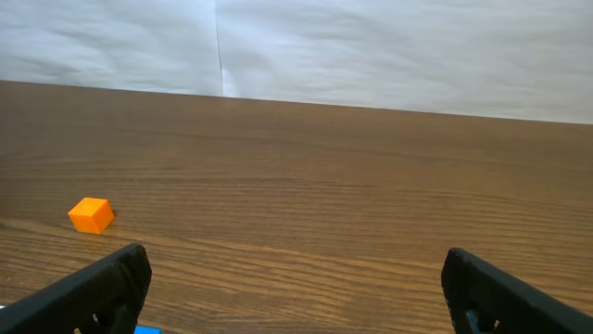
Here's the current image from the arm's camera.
<question>Figure out whether the orange cube lies left or right of the hand.</question>
<answer>Looks like left.</answer>
<question>How far must the end effector move forward until its tips are level with the orange cube?</question>
<answer>0.172 metres along the approach axis.</answer>
